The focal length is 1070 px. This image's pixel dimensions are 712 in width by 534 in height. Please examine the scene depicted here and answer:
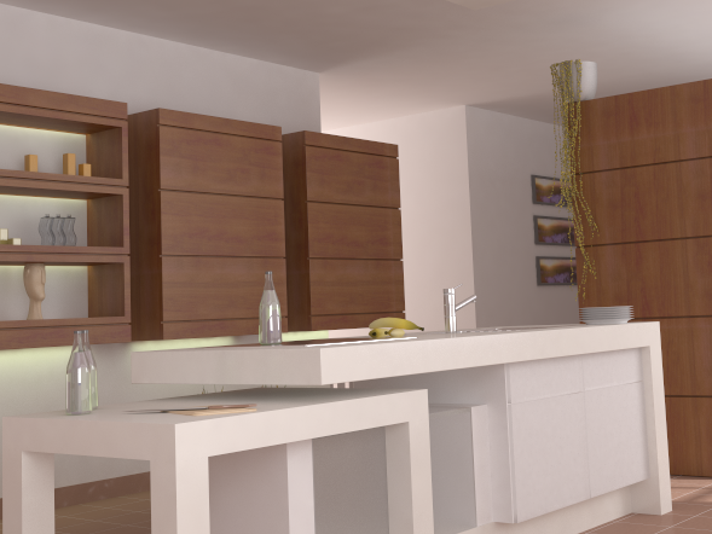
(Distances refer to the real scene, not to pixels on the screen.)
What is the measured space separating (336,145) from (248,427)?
4.02m

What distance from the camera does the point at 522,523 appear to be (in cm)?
391

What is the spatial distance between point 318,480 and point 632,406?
5.93 ft

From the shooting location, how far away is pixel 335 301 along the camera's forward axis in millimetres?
6547

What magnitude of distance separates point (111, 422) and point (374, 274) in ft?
13.6

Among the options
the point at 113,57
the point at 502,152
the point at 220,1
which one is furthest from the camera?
the point at 502,152

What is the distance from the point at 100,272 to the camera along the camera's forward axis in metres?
5.50

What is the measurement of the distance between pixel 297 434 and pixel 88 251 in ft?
8.57

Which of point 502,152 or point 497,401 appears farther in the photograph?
point 502,152

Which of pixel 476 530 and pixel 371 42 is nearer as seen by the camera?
pixel 476 530

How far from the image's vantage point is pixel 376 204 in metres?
6.90

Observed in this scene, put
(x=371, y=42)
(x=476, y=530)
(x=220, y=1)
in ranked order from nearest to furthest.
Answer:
(x=476, y=530) < (x=220, y=1) < (x=371, y=42)

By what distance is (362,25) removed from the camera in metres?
5.96

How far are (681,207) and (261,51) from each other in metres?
2.67

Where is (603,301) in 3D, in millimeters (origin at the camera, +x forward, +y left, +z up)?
(5711, -1329, -185)

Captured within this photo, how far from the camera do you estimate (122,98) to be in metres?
5.88

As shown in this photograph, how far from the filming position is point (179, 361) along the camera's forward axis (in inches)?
131

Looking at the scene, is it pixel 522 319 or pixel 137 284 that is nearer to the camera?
pixel 137 284

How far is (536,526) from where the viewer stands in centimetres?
398

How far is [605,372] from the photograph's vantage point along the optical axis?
4.26 m

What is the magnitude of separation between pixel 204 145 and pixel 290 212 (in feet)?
2.83

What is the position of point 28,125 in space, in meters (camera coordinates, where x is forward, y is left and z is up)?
(5.27, 1.59, 0.69)

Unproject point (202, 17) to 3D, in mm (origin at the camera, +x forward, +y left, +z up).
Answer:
(5695, 818, 1332)
